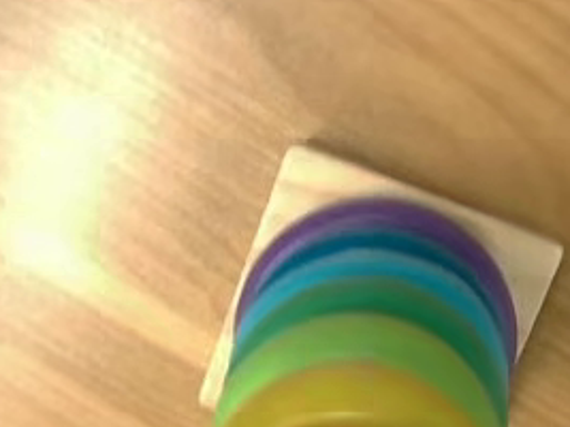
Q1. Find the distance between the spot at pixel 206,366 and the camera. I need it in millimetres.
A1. 268 mm

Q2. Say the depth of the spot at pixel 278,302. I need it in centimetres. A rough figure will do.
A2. 19 cm

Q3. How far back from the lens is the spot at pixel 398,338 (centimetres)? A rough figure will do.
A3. 16 cm

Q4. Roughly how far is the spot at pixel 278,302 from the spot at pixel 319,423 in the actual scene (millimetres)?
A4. 51 mm

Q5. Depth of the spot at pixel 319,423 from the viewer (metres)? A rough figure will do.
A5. 0.14 m

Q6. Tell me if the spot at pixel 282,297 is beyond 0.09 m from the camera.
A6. yes

